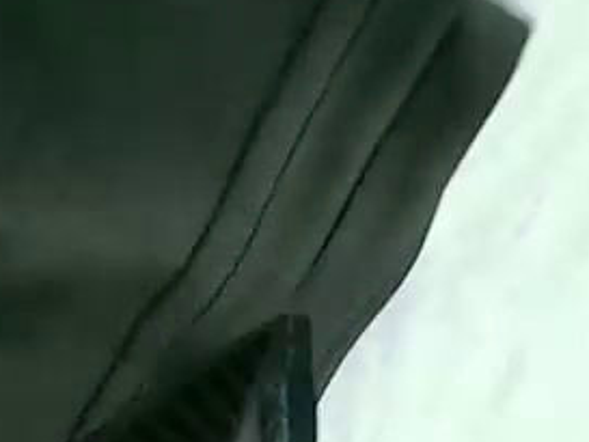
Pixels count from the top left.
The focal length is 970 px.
Query: depth of point 50,255
Result: 170 millimeters, roughly.
Query: is point 236,427 behind point 480,432 depth-wise
Answer yes or no.
Result: no
Query: quick check: point 126,434 or point 42,382 closer to cam?
Result: Point 126,434, by the look of it.
Query: How far away does point 165,130 sit from the point where this was shot?
Result: Somewhere near 159 millimeters.
Query: What's the camera depth reading for point 484,186?
Result: 161 millimeters from the camera.
